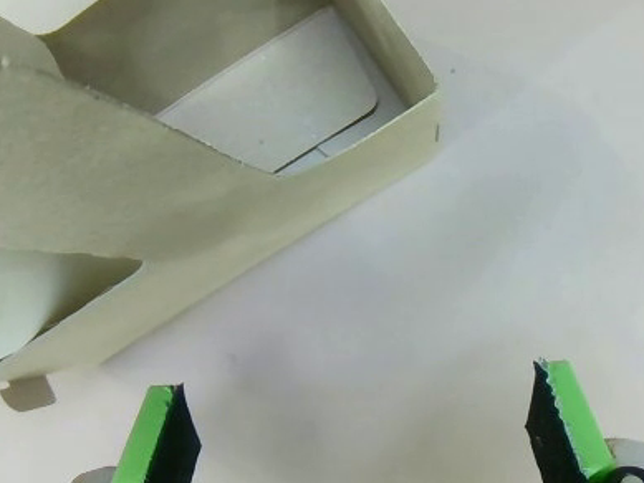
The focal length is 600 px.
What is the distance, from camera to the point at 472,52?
0.775ft

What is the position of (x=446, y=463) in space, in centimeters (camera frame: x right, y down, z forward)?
(4.9, 9.0, 22.8)

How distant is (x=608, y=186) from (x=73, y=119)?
0.200m

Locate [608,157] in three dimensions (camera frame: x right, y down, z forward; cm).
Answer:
(11.6, -3.4, 22.3)

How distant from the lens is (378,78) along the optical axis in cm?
24.1

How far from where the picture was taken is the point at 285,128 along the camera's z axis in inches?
9.78

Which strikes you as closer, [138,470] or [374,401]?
[138,470]

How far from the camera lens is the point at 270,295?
0.245 meters

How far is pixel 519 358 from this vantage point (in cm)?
22.6

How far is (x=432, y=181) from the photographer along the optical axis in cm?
23.6

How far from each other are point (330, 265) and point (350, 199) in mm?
31

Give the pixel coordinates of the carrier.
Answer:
(234, 138)

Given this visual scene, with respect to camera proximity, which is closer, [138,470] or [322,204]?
[138,470]

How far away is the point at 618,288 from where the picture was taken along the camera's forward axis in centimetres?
22.0

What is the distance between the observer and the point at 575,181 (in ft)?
0.740

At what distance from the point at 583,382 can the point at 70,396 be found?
0.227 metres

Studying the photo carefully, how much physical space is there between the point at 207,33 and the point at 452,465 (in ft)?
0.657
